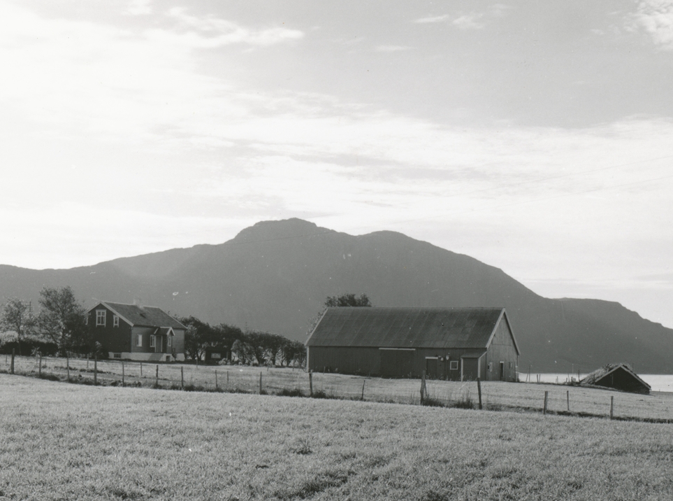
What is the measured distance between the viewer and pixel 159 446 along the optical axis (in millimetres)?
14702

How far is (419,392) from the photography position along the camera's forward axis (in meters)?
34.5

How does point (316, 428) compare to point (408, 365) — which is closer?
point (316, 428)

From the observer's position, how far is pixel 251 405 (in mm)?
23010

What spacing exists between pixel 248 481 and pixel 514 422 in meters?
11.8

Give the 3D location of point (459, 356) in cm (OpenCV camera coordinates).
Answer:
(989, 854, 5708)

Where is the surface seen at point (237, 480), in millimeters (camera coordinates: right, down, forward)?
(-1678, 3916, 12092)

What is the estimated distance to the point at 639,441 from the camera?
1827 centimetres

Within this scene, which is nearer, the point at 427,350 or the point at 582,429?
the point at 582,429

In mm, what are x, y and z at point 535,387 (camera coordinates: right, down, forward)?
(14000, 9675, 49948)

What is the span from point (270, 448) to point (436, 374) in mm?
44043

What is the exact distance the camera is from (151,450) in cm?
1422

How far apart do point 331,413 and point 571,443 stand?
7099 millimetres

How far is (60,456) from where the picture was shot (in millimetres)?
13248

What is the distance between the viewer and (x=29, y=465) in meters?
12.4

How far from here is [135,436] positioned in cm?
1579

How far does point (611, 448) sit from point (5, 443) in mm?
13596

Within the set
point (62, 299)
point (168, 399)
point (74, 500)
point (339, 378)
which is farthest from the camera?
point (62, 299)

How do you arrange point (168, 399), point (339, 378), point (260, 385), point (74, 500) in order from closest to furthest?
point (74, 500), point (168, 399), point (260, 385), point (339, 378)

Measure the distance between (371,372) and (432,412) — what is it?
36.3 metres

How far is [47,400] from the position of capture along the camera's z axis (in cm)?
2262

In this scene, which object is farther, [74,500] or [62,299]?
[62,299]

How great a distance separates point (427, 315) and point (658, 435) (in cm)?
4278
